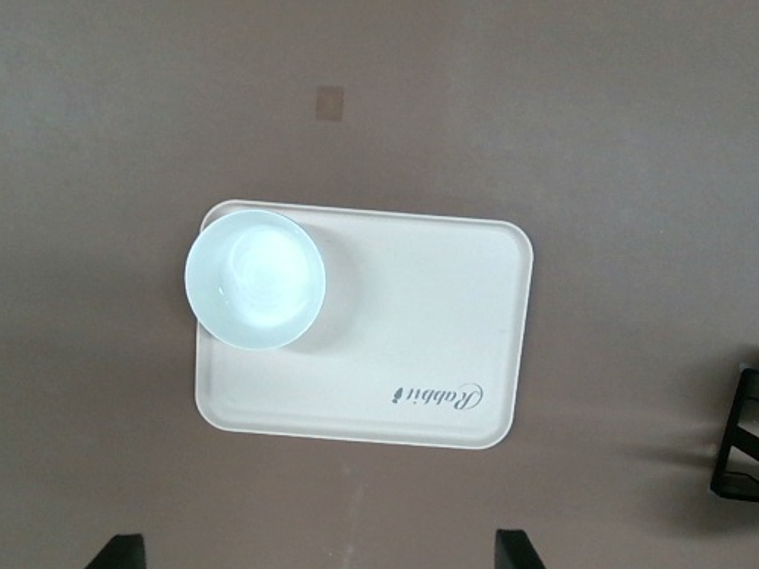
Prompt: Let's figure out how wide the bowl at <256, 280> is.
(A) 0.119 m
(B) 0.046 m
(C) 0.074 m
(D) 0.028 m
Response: A

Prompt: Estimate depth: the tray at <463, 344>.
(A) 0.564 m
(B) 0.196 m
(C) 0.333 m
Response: A

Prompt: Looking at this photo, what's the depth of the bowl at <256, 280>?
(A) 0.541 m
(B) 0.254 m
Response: A

